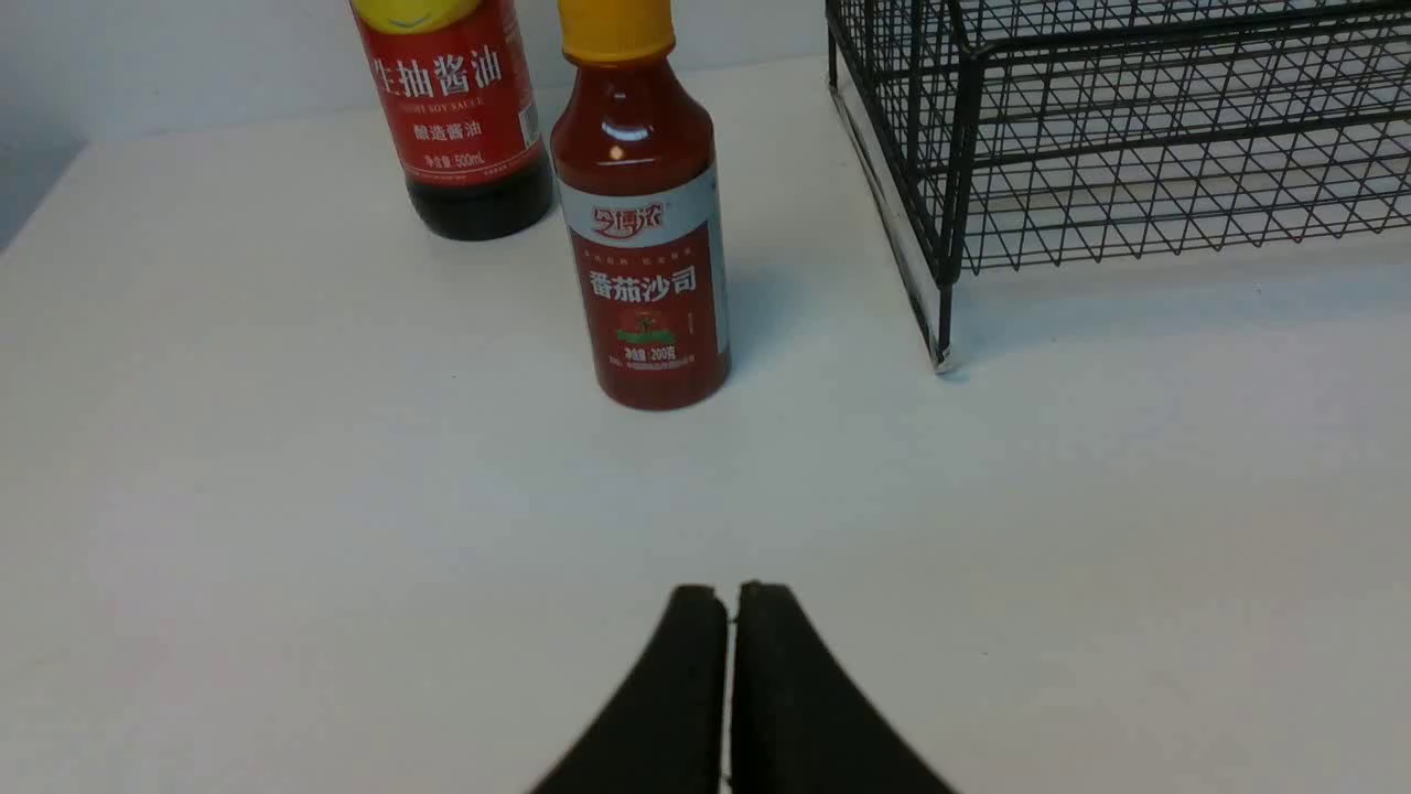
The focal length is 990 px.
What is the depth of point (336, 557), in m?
0.32
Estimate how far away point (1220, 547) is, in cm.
29.8
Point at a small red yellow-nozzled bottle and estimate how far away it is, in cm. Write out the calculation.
Position in the image: (650, 276)
Edges: (562, 209), (719, 197)
Size in pixels = sqrt((719 - 562)**2 + (209 - 197)**2) = 157 px
Real size ~ 4.8 cm
Depth = focal length * real size / size in pixels = 990 * 4.8 / 157 = 30.3 cm
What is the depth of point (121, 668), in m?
0.29
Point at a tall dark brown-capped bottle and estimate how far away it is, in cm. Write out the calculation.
Position in the image: (462, 131)
Edges: (390, 127), (534, 95)
Size in pixels = sqrt((534 - 390)**2 + (127 - 95)**2) = 148 px
Real size ~ 6.2 cm
Depth = focal length * real size / size in pixels = 990 * 6.2 / 148 = 41.5 cm
